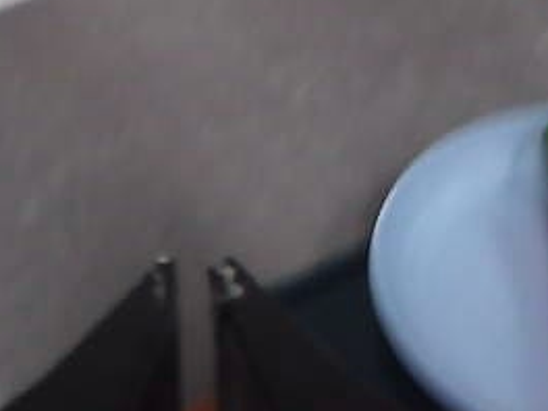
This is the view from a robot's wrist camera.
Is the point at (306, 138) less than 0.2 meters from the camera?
No
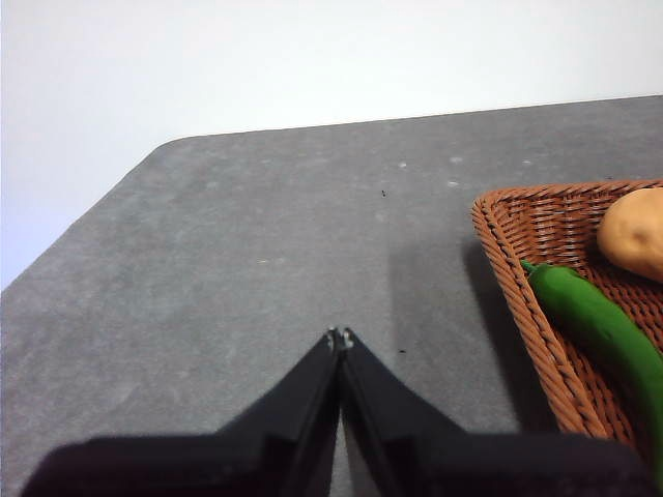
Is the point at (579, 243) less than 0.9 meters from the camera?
Yes
